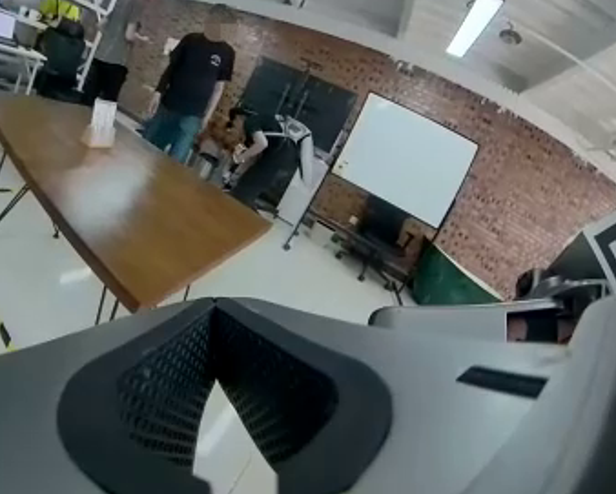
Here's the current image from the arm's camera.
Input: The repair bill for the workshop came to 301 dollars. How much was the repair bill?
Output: 301 dollars
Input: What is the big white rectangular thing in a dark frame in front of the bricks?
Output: It is a whiteboard on a stand.
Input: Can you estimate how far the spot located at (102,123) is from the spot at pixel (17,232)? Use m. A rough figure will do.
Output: Around 0.9 metres, point to point.
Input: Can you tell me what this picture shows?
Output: It shows a tilted, wide-angle view of a workspace with a brick wall, a wooden table, a whiteboard and a few people, with gray and black gripper parts in the foreground.
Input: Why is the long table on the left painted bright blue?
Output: The table isn't blue; it has a brown wooden top.
